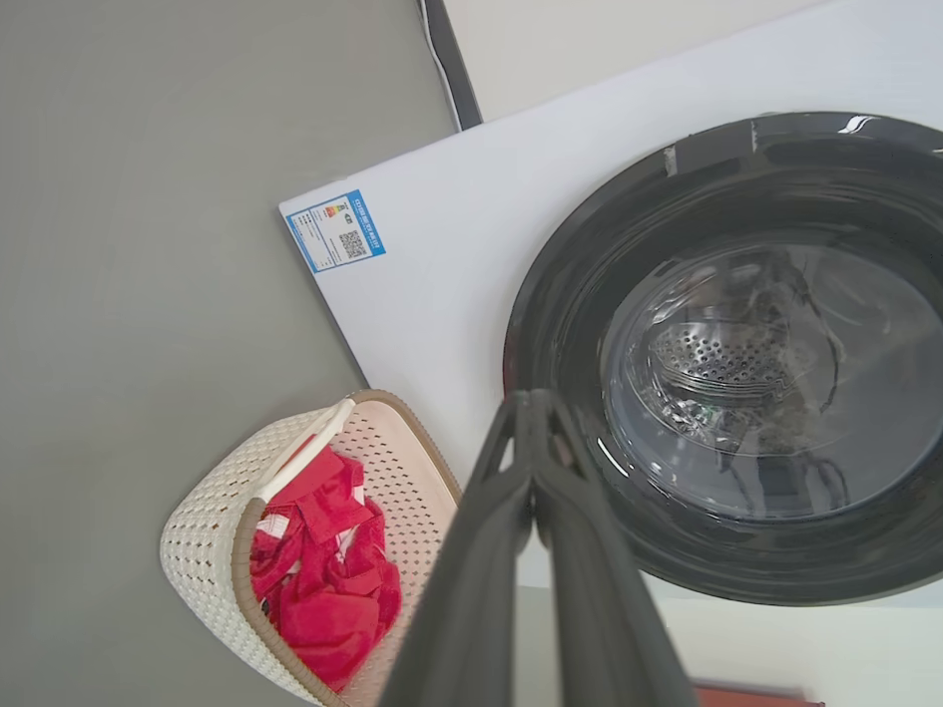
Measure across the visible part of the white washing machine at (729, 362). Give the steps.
Actual span ≈ 55.1 cm
Endpoints: (729, 38), (729, 598)
Span in pixels = 598 - 38 = 560 px
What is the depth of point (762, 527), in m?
0.564
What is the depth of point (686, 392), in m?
0.553
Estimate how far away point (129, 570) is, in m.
0.420
